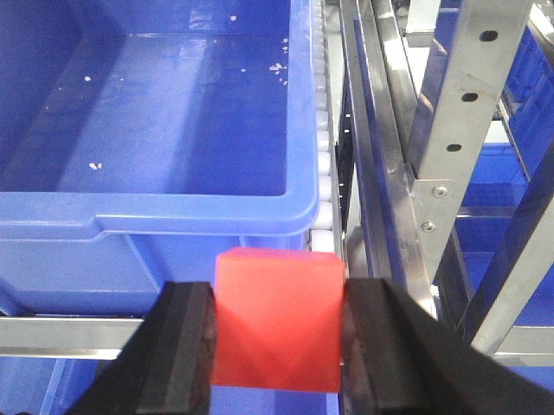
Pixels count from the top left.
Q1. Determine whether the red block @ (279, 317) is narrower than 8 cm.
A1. Yes.

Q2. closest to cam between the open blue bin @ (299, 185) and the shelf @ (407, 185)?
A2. The open blue bin, by the look of it.

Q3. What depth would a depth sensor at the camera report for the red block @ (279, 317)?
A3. I'd say 11.1 cm.

